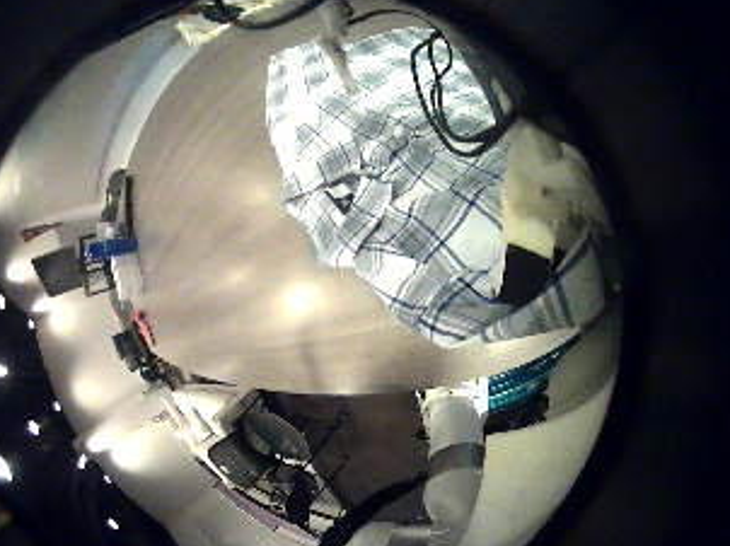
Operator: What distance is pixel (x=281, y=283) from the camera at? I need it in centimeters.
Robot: 24.3 centimeters.
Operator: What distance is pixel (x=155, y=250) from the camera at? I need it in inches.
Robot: 12.4 inches.
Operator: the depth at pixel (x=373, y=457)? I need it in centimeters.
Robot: 115.9 centimeters.
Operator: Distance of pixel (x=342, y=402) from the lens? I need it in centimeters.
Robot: 112.8 centimeters.
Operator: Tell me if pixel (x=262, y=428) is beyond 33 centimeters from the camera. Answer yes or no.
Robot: Yes.
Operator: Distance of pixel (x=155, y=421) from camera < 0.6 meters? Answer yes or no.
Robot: No.
